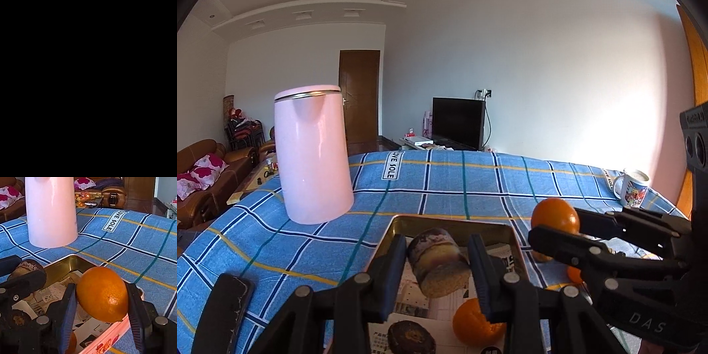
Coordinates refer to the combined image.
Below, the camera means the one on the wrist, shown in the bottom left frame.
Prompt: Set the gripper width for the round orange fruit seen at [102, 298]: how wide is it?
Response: 4.0 centimeters

